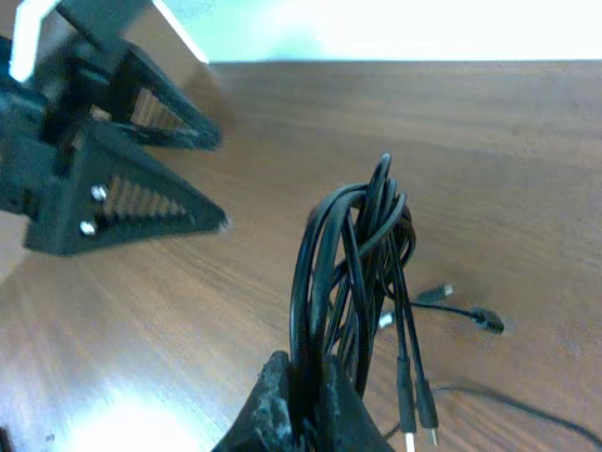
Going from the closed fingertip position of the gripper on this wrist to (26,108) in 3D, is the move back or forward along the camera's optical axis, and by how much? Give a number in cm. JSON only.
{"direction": "forward", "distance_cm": 7.0}

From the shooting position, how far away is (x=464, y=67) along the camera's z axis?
52.4 cm

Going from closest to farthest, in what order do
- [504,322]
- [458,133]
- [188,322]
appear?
[504,322]
[458,133]
[188,322]

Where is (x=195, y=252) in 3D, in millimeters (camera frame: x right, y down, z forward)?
(-149, 38, 578)

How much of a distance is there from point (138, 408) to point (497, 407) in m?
0.377

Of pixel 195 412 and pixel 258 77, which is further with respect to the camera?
pixel 258 77

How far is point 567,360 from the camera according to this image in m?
0.286

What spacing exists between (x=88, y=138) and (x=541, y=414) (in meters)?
0.321

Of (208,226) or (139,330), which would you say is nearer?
(208,226)

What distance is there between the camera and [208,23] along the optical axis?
0.842 m

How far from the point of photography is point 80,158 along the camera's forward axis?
0.161m

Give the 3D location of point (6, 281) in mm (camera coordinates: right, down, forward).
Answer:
(-594, 113, 833)

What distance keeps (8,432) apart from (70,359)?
4.58 inches

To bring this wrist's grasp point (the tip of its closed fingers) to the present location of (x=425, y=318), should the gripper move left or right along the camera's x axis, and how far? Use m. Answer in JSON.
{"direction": "right", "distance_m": 0.108}

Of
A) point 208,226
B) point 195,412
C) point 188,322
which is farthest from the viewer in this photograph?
point 188,322

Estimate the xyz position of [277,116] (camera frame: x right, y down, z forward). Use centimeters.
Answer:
(-3.8, -18.3, 68.1)

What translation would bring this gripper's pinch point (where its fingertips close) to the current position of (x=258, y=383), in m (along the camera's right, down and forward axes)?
(-0.010, -0.005, -0.018)

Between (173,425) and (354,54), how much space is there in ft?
1.906

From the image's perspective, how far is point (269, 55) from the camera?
812 millimetres

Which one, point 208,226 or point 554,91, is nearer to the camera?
point 208,226

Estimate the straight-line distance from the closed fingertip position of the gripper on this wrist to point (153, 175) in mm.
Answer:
125

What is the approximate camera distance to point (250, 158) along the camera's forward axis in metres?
0.648

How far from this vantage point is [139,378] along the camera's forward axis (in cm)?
49.0

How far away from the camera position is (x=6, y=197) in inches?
7.11

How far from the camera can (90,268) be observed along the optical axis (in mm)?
700

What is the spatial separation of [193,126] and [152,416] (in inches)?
13.17

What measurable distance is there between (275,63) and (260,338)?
57.6 centimetres
